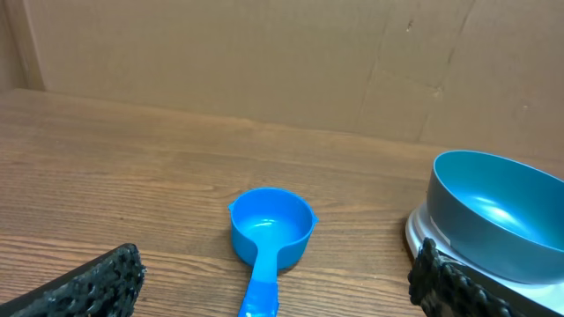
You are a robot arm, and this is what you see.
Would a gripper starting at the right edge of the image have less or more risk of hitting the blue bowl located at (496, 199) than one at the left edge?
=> more
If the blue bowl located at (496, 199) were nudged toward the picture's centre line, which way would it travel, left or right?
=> left
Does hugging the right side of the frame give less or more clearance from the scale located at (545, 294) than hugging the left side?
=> less
